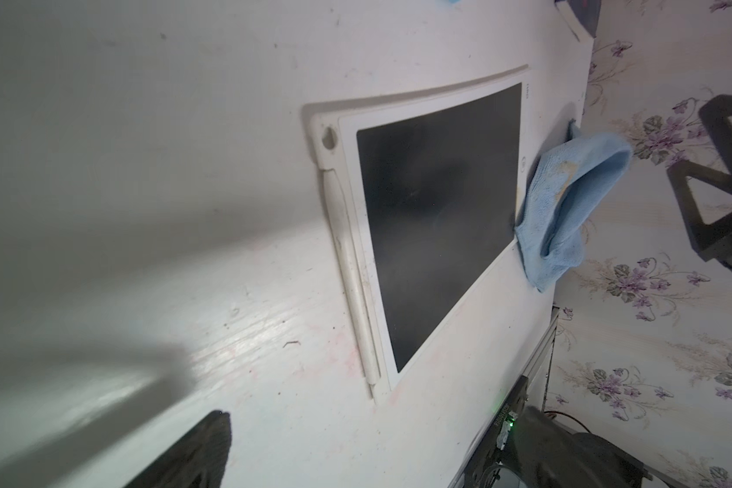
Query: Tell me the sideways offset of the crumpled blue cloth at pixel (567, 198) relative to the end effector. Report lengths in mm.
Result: I'd say 269 mm right.
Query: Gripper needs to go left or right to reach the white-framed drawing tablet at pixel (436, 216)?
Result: Right!
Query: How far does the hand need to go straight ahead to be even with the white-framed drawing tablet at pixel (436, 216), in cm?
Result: It's 12.7 cm.
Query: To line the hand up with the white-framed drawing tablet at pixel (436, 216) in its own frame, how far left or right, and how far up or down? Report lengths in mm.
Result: Move the gripper 43 mm right and 21 mm up.
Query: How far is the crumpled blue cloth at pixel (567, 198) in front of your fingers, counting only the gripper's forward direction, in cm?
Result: Something like 33.5 cm.
